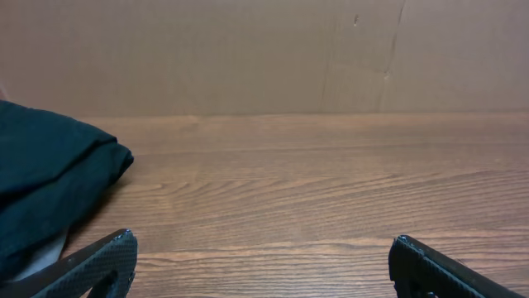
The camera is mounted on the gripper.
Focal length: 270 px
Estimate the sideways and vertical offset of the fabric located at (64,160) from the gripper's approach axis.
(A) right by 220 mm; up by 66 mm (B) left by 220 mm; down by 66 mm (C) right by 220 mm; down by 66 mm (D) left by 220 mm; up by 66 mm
B
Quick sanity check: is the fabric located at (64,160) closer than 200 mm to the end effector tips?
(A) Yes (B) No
B
